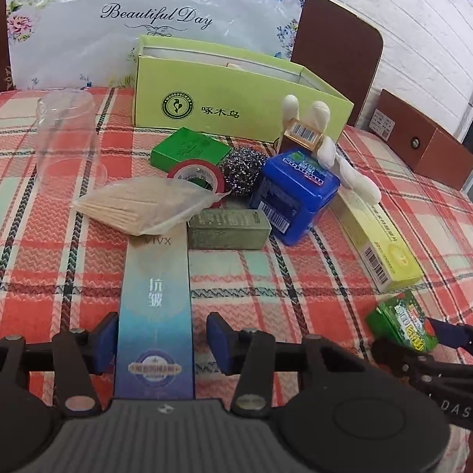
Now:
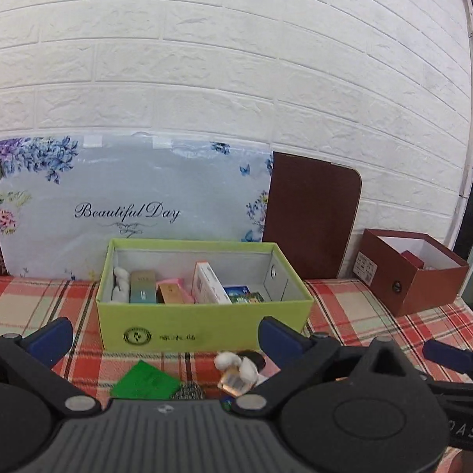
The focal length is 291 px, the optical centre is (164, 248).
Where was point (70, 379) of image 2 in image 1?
[97, 149]
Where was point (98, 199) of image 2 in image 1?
[128, 0]
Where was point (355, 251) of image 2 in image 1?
[372, 108]
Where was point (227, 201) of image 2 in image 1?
[259, 20]
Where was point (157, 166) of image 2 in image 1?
out of view
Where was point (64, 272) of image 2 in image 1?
[79, 79]
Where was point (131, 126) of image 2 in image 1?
out of view
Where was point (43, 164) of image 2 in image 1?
out of view
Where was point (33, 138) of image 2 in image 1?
out of view
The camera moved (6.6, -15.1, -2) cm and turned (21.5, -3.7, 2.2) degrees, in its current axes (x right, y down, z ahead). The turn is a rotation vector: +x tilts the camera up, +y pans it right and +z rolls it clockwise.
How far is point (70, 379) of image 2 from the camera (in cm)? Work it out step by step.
Match in image 1: (97, 149)
Lens distortion: too large to triangulate
Depth by eye ≈ 32.1 cm
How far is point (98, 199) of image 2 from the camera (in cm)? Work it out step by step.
Match in image 1: (128, 0)
Lens distortion: too large to triangulate
Depth by eye ≈ 45.8 cm
